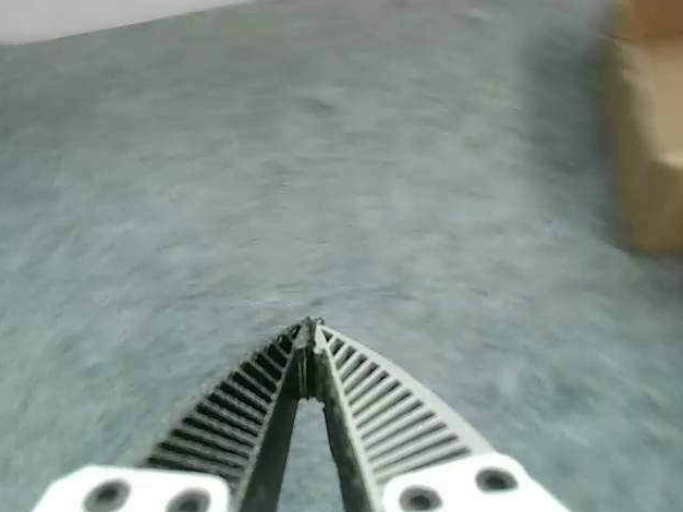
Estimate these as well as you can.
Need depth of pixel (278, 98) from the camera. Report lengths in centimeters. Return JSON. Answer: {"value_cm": 33.5}
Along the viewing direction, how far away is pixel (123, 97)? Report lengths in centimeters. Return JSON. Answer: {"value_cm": 38.7}
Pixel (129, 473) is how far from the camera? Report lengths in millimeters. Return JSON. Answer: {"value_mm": 75}
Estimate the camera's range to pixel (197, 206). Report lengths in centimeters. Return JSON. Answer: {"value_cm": 29.0}
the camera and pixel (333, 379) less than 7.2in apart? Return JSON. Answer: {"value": true}
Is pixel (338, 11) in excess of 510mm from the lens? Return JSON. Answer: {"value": false}
